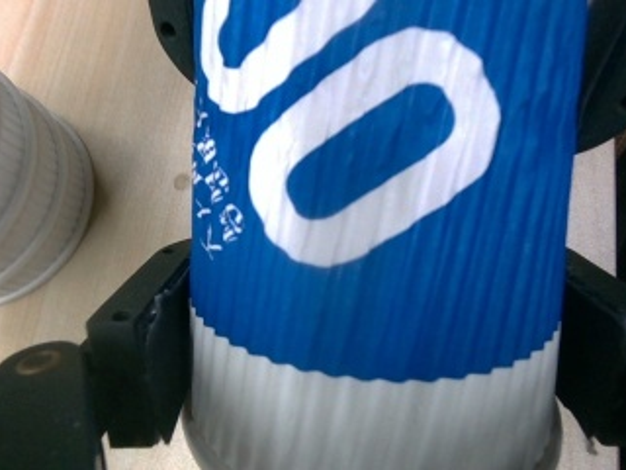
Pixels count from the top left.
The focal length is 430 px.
1. How far is the spot at 71,124 from where the picture was taken?
163mm.
2. What's the range from the camera to the spot at 585,296?
65mm.
3. I need to know which is nearer the camera, the spot at 12,420 or the spot at 10,96.
The spot at 12,420.
4. how far away is the spot at 71,124 from the spot at 90,77
21mm.
